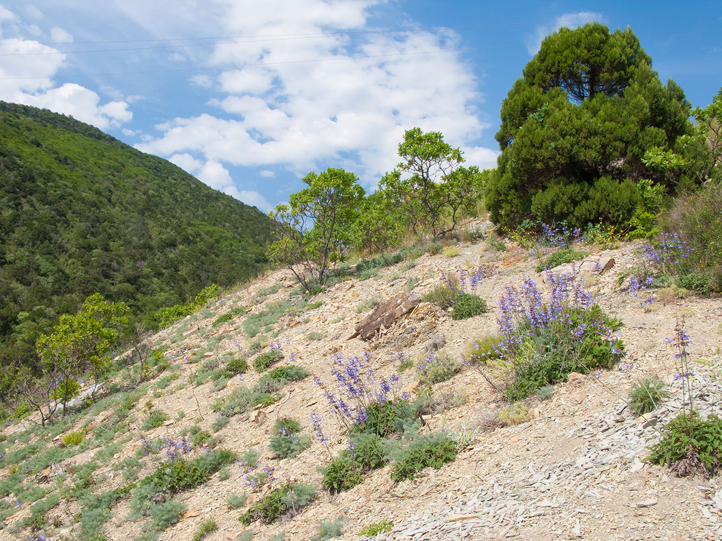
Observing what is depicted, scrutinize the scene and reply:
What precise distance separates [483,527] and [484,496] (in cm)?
33

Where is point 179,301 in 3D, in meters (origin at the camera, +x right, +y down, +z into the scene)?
(-18.85, 3.17, 42.25)

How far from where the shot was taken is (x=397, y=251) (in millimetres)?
13930

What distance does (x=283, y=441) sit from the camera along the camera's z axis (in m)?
5.33

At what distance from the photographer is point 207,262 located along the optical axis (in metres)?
53.0

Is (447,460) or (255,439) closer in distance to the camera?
(447,460)

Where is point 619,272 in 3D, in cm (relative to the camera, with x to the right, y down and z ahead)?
(418, 3, 660)

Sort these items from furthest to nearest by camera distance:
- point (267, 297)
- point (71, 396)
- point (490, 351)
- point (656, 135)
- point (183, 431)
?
1. point (267, 297)
2. point (71, 396)
3. point (656, 135)
4. point (183, 431)
5. point (490, 351)

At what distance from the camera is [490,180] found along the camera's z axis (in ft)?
36.1

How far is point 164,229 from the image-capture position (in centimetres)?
5816

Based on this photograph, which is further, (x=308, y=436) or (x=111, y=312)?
(x=111, y=312)

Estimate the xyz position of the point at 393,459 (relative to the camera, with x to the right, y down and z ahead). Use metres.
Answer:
(0.33, 1.90, 4.09)

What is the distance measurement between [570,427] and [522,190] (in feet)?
26.4

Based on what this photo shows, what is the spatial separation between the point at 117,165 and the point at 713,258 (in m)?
85.0

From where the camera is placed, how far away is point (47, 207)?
51.2 meters

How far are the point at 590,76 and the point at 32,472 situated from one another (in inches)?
597

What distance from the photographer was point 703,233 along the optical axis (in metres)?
5.74

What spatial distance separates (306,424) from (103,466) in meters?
4.14

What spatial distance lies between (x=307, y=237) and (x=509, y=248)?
914 cm

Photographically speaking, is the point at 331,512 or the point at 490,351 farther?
the point at 490,351

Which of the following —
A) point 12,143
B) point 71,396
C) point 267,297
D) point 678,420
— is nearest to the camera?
point 678,420

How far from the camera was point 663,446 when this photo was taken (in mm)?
2748

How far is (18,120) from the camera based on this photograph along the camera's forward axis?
216 feet
